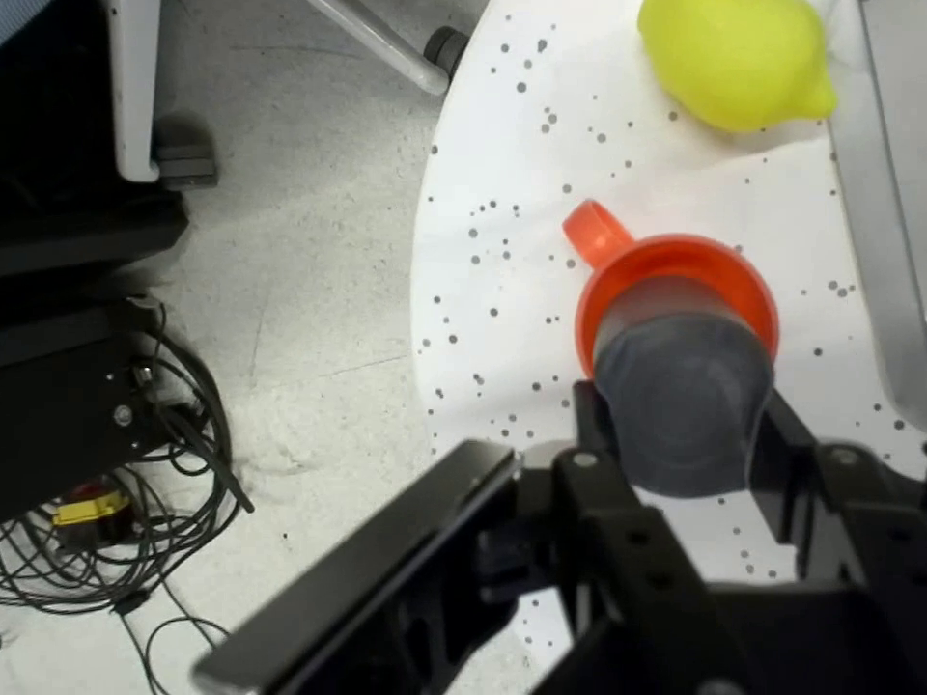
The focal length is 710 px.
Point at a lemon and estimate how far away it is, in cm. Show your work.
Location: (736, 49)
Edges: (652, 66), (826, 66)
Span in pixels = 826 - 652 = 174 px
Actual span ≈ 4.6 cm
Depth = focal length × actual span / span in pixels = 710 × 4.6 / 174 = 18.8 cm
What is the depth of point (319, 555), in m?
0.973
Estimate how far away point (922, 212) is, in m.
0.274
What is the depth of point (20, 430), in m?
0.728
